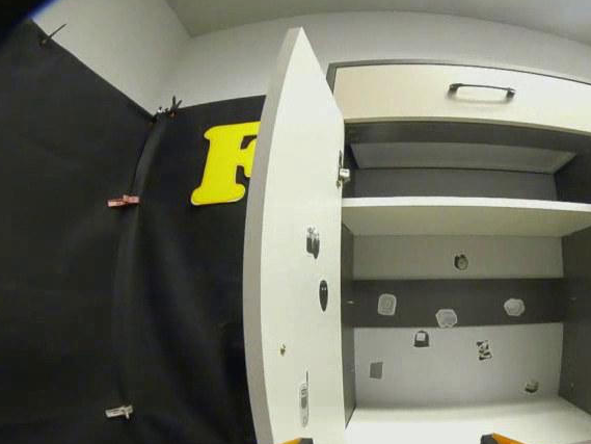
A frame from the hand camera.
more distant of the spot at <316, 138> / the spot at <373, 303> - The spot at <373, 303>.
real distance the spot at <316, 138> to the spot at <365, 292> - 48.5cm.
the spot at <243, 394>/the spot at <466, 277> closer to camera - The spot at <466, 277>.
farthest of the spot at <150, 360> and the spot at <365, 292> - The spot at <150, 360>.
